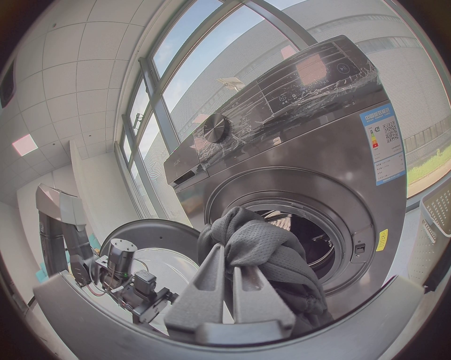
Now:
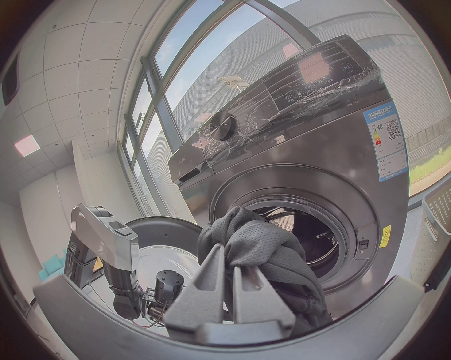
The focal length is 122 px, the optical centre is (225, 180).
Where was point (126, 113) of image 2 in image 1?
[124, 114]
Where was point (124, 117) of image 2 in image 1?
[122, 117]
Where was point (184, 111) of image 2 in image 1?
[182, 113]
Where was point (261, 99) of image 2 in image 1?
[255, 101]
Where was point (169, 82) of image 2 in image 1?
[167, 83]
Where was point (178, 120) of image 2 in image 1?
[175, 121]
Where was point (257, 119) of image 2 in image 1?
[251, 121]
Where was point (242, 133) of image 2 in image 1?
[236, 135]
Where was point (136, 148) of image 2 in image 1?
[134, 149]
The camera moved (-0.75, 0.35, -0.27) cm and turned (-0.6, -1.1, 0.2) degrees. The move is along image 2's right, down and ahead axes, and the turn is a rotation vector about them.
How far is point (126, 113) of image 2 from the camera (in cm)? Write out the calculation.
In image 1: (124, 114)
Lens distortion: too large to triangulate
Depth ≈ 217.0 cm
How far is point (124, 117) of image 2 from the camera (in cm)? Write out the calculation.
In image 1: (122, 117)
Lens distortion: too large to triangulate
Depth ≈ 215.5 cm
